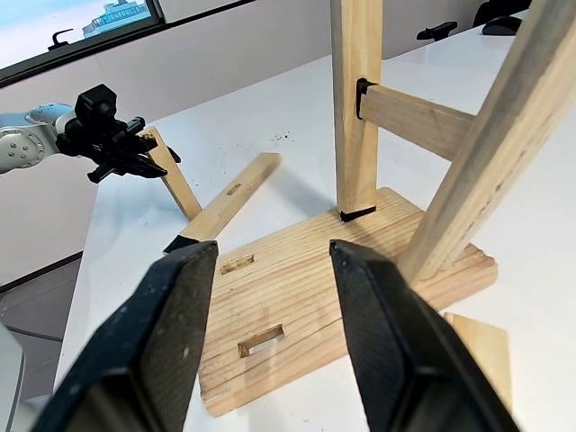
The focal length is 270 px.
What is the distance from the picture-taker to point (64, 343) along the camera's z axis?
0.270 m

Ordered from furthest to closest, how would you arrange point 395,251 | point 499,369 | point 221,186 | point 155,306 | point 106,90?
1. point 221,186
2. point 106,90
3. point 395,251
4. point 499,369
5. point 155,306

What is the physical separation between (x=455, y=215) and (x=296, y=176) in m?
0.274

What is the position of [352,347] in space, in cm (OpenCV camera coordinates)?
(2.1, 3.6, 8.4)

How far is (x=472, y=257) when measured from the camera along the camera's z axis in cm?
20.4

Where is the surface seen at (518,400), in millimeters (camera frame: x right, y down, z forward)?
(140, 100, 159)

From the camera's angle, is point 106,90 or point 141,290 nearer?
point 141,290

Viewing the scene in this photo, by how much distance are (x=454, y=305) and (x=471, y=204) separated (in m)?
0.103

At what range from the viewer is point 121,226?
0.417m

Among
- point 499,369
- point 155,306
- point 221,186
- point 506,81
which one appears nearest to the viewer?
point 155,306

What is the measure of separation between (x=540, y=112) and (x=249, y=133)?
51.4cm

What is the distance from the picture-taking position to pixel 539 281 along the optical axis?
8.21 inches

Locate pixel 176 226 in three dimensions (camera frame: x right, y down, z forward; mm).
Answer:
(-147, -7, 382)

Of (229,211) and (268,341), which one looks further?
(229,211)

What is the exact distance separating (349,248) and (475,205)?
9.6 cm

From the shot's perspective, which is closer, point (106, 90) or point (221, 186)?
point (106, 90)

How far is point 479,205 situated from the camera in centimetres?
14.5

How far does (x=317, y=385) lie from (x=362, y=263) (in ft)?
0.487

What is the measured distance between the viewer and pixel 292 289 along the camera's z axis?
0.733 feet

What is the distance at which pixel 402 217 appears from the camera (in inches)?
9.94

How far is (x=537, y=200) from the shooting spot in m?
0.264

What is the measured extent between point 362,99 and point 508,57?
10.9 cm

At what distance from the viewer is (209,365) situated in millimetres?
194
